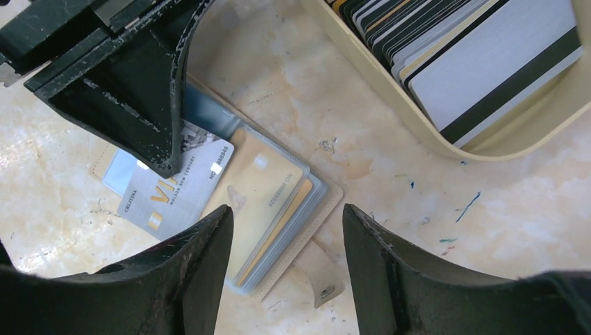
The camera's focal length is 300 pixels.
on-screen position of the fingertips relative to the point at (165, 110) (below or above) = below
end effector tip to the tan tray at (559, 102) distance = 6.7 inches
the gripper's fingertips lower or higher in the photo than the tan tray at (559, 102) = lower
